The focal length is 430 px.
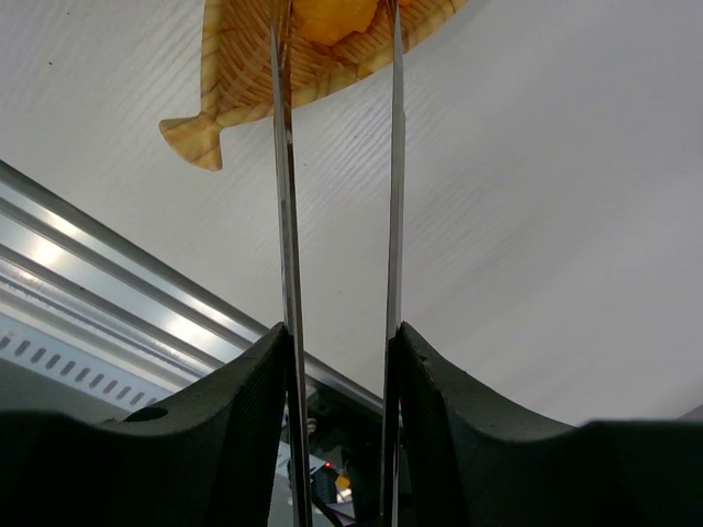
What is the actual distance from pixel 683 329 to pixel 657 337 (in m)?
0.026

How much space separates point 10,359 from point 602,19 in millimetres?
450

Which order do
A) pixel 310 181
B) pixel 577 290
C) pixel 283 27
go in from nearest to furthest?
pixel 283 27 < pixel 310 181 < pixel 577 290

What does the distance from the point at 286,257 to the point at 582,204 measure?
21.6cm

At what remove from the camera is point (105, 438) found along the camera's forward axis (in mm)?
39

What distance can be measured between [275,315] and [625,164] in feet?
0.890

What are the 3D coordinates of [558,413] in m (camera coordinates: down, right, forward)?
(0.156, 0.221, 0.456)

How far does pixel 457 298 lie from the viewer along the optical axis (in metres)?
0.341

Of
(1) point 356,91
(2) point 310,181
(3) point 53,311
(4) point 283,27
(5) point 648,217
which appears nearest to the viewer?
(4) point 283,27

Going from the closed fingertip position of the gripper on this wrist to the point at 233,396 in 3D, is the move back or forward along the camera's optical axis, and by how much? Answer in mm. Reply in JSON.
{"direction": "back", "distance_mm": 68}

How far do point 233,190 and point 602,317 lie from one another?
33.0 centimetres

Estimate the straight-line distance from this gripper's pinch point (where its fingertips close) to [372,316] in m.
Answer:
0.192

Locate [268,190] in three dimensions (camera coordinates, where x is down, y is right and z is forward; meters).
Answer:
(-0.048, -0.052, 0.269)

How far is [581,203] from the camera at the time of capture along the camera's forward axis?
0.307m

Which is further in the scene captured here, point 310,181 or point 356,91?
point 310,181

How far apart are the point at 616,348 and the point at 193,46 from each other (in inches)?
16.82

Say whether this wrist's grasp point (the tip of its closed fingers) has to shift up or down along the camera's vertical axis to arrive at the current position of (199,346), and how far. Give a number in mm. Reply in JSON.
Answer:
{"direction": "down", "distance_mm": 41}

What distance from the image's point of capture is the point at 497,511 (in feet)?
0.179

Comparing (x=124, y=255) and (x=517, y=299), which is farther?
(x=517, y=299)

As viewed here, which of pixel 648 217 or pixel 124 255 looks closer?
pixel 124 255

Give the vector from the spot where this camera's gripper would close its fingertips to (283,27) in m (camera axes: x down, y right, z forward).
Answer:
(-0.131, -0.028, 0.049)

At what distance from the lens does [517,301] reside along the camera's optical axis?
1.157 feet

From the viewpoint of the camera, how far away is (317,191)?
27.4 cm

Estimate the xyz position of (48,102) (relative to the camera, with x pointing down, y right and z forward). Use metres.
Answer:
(-0.087, -0.160, 0.225)

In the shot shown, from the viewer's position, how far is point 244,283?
0.306 m

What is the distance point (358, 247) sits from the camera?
0.302 metres

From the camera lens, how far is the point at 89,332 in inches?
12.17
